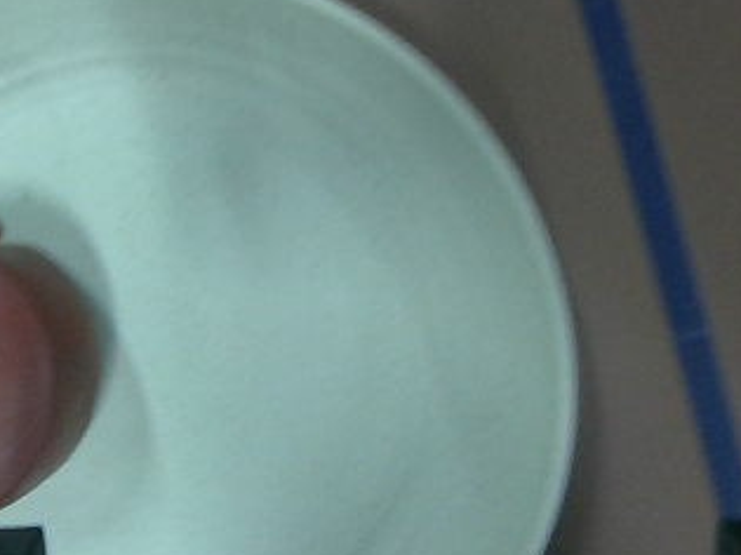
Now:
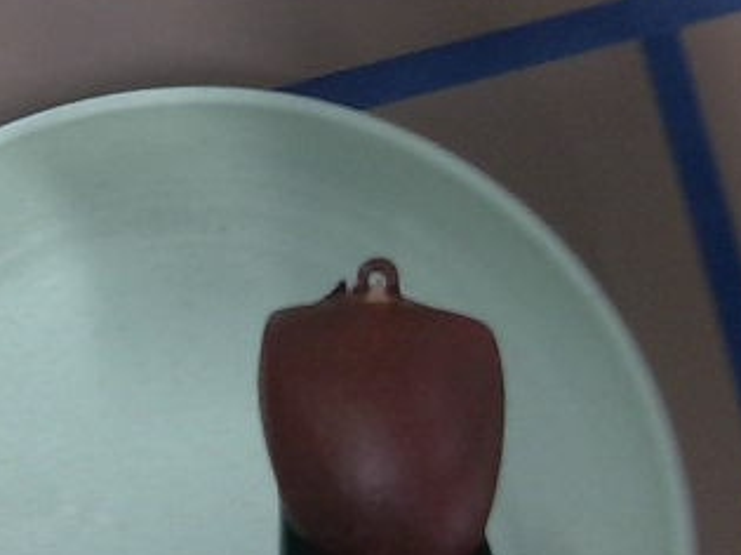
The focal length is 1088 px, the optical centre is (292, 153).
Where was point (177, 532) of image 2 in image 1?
[128, 333]
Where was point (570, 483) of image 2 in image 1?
[467, 300]
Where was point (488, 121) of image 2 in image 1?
out of view
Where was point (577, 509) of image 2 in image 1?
[472, 322]
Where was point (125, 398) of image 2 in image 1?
[83, 220]
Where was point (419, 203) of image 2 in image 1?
[333, 53]
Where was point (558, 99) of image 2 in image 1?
out of view
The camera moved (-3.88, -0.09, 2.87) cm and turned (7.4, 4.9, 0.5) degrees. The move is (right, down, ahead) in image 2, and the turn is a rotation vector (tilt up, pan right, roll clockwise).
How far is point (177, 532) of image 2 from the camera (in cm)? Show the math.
Same point in image 1: (128, 333)
Lens distortion: small
Without the rotation = (128, 333) rotated by (-7.4, -4.9, -0.5) degrees = (27, 488)
Shift in x = 27 - 177 = -150 px
Pixels from centre = 27 - 292 = -265 px
Depth = (focal length * move right - pixels from centre * move ahead) / shift = (1088 * (-3.88) - (-265) * 2.87) / (-150) = (-4221.44 - (-760.55)) / (-150) = -3460.89 / (-150) = 23.1 cm
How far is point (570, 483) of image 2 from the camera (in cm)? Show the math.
Same point in image 1: (467, 300)
Lens distortion: small
Without the rotation = (467, 300) rotated by (-7.4, -4.9, -0.5) degrees = (378, 443)
Shift in x = 378 - 570 = -192 px
Pixels from centre = 378 - 292 = 86 px
Depth = (focal length * move right - pixels from centre * move ahead) / shift = (1088 * (-3.88) - 86 * 2.87) / (-192) = (-4221.44 - 246.82) / (-192) = -4468.26 / (-192) = 23.3 cm
